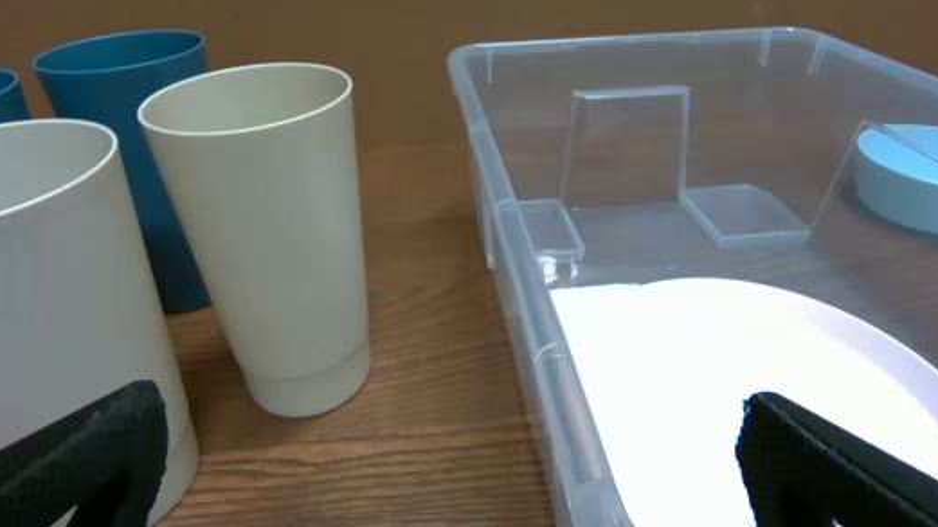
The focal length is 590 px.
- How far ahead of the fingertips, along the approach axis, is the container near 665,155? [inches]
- 14.5 inches
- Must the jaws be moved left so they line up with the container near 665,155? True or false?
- False
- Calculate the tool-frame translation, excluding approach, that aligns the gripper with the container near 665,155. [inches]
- Right 6.5 inches, down 3.9 inches
